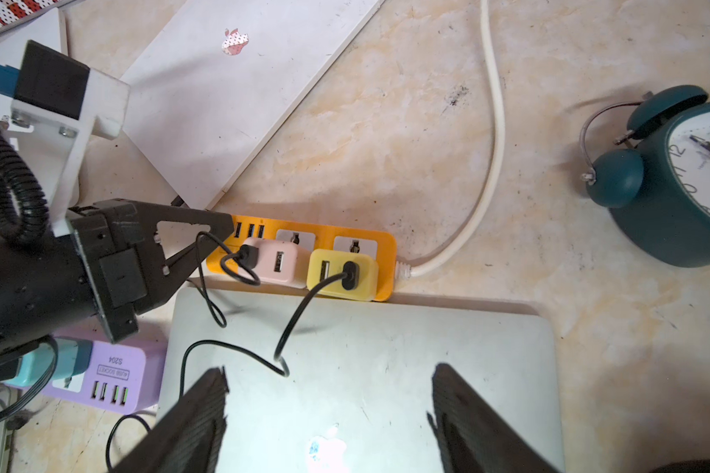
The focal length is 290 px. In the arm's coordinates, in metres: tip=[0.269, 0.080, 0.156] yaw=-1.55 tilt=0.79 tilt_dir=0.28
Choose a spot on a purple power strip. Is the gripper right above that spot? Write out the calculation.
Purple power strip: pixel (121, 376)
Where the gripper would land: (367, 354)
Gap right in the image ≈ -0.207 m
Gap up in the image ≈ -0.022 m
Image right, in the arm's axes = (cos(yaw), sin(yaw)) = (cos(-1.55), sin(-1.55)) = (0.021, -1.000)
Image up, in the arm's axes = (-sin(yaw), cos(yaw)) = (1.000, 0.021)
Move = gap right * image right + gap up * image up = -0.207 * (0.021, -1.000) + (-0.022) * (1.000, 0.021) = (-0.026, 0.207) m
Target = tip + move = (0.269, 0.080) + (-0.026, 0.207) = (0.243, 0.287) m
Length of the move = sqrt((-0.026)^2 + 0.207^2) = 0.209 m
Lined up (within 0.02 m)? 0.209 >= 0.02, so no
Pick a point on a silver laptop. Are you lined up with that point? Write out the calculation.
Silver laptop: pixel (465, 352)
Where the gripper would land: (367, 354)
Gap right in the image ≈ 0.068 m
Gap up in the image ≈ 0.003 m
Image right, in the arm's axes = (cos(yaw), sin(yaw)) = (cos(-1.55), sin(-1.55)) = (0.021, -1.000)
Image up, in the arm's axes = (-sin(yaw), cos(yaw)) = (1.000, 0.021)
Move = gap right * image right + gap up * image up = 0.068 * (0.021, -1.000) + 0.003 * (1.000, 0.021) = (0.004, -0.068) m
Target = tip + move = (0.269, 0.080) + (0.004, -0.068) = (0.273, 0.012) m
Length of the move = sqrt(0.004^2 + (-0.068)^2) = 0.068 m
Lined up (within 0.02 m)? 0.068 >= 0.02, so no
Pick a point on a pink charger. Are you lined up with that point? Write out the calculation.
Pink charger: pixel (274, 261)
Where the gripper would land: (367, 354)
Gap right in the image ≈ -0.052 m
Gap up in the image ≈ 0.056 m
Image right, in the arm's axes = (cos(yaw), sin(yaw)) = (cos(-1.55), sin(-1.55)) = (0.021, -1.000)
Image up, in the arm's axes = (-sin(yaw), cos(yaw)) = (1.000, 0.021)
Move = gap right * image right + gap up * image up = -0.052 * (0.021, -1.000) + 0.056 * (1.000, 0.021) = (0.055, 0.053) m
Target = tip + move = (0.269, 0.080) + (0.055, 0.053) = (0.324, 0.133) m
Length of the move = sqrt(0.055^2 + 0.053^2) = 0.076 m
Lined up (within 0.02 m)? 0.076 >= 0.02, so no
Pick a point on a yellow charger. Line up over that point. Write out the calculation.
Yellow charger: pixel (336, 267)
Where the gripper would land: (367, 354)
Gap right in the image ≈ -0.011 m
Gap up in the image ≈ 0.051 m
Image right, in the arm's axes = (cos(yaw), sin(yaw)) = (cos(-1.55), sin(-1.55)) = (0.021, -1.000)
Image up, in the arm's axes = (-sin(yaw), cos(yaw)) = (1.000, 0.021)
Move = gap right * image right + gap up * image up = -0.011 * (0.021, -1.000) + 0.051 * (1.000, 0.021) = (0.051, 0.012) m
Target = tip + move = (0.269, 0.080) + (0.051, 0.012) = (0.320, 0.092) m
Length of the move = sqrt(0.051^2 + 0.012^2) = 0.052 m
Lined up before the move (within 0.02 m)? 0.052 >= 0.02, so no
